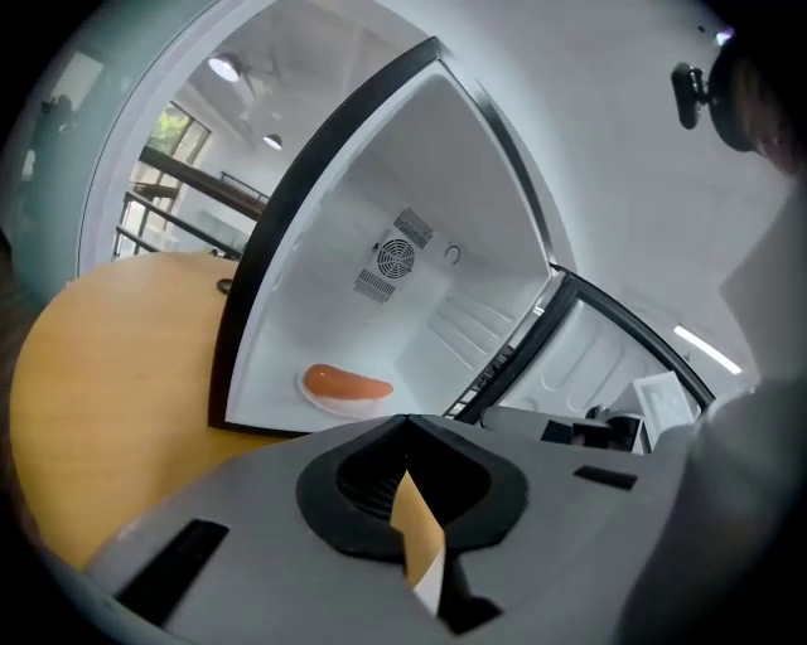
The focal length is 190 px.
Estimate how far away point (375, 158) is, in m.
0.261
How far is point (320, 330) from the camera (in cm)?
39.8
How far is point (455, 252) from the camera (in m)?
0.457
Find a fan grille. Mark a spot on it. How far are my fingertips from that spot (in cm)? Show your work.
Where the fingertips would meet: pixel (420, 409), depth ≈ 11.0 cm
Fan grille: pixel (396, 256), depth ≈ 39.6 cm
Ahead = object depth - fingertip depth = 39.6 - 11.0 = 28.6 cm
Right of the fingertips ≈ -3.1 cm
Down from the fingertips ≈ -19.6 cm
Total distance = √(ahead² + right² + down²) = √(28.6² + (-3.1)² + (-19.6)²) = 34.8 cm
